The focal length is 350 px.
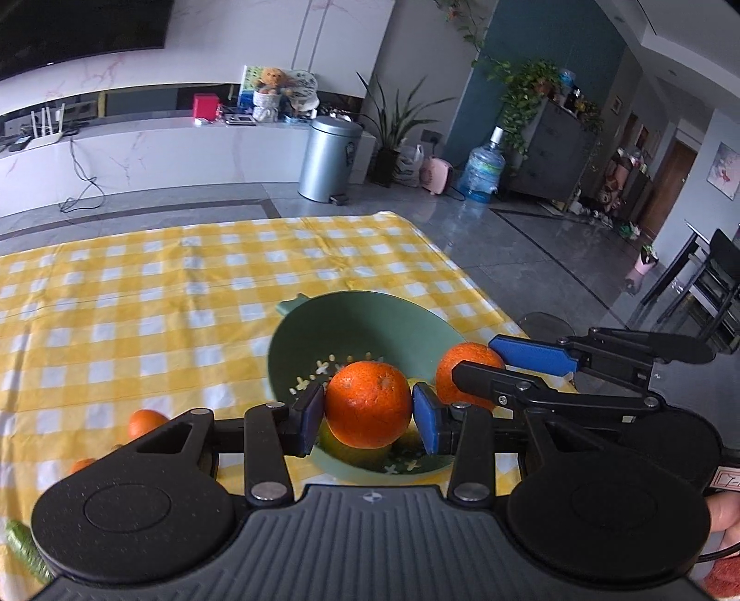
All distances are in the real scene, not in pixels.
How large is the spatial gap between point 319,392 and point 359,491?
0.081 m

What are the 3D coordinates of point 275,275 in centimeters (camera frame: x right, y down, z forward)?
(-13.3, -4.7, 46.6)

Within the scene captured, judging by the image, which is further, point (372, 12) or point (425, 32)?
point (425, 32)

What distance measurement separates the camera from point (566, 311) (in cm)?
154.5

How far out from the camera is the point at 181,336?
1.118 ft

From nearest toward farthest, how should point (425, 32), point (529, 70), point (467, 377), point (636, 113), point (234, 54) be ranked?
point (467, 377) → point (234, 54) → point (425, 32) → point (529, 70) → point (636, 113)

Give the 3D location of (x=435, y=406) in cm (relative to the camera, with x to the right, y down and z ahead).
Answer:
(2.2, 3.4, 11.5)

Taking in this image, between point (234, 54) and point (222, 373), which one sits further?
point (234, 54)

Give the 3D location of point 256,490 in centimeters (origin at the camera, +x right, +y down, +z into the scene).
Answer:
(-2.3, 3.7, 6.0)

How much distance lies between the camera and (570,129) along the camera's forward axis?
7.849ft

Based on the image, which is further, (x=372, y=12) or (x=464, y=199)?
(x=464, y=199)

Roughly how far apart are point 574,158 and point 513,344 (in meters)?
3.470

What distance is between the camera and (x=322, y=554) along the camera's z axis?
4.4cm

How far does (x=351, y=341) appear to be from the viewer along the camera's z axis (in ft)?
1.226

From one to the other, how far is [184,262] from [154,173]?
1304 mm

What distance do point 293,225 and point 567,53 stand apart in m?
3.220

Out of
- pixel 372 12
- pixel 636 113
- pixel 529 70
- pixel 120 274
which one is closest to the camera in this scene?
pixel 120 274

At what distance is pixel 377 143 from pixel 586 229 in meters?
2.515

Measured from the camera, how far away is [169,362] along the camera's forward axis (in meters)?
0.312

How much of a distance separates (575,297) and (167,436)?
2.040m

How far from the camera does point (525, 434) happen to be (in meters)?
0.089

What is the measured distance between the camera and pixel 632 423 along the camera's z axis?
10.0 centimetres

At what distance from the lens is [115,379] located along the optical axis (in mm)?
273
